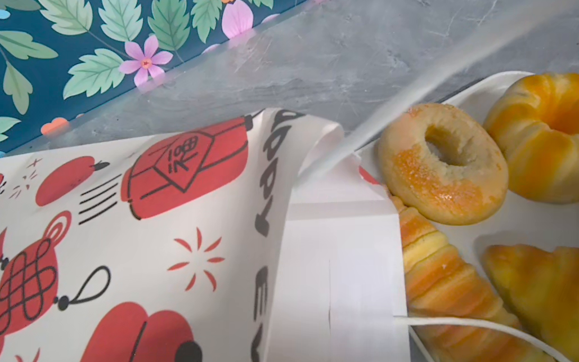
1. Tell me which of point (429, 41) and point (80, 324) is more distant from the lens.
point (429, 41)
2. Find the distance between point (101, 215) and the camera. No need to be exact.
15cm
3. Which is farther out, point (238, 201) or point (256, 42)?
point (256, 42)
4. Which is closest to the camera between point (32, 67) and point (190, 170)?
point (190, 170)
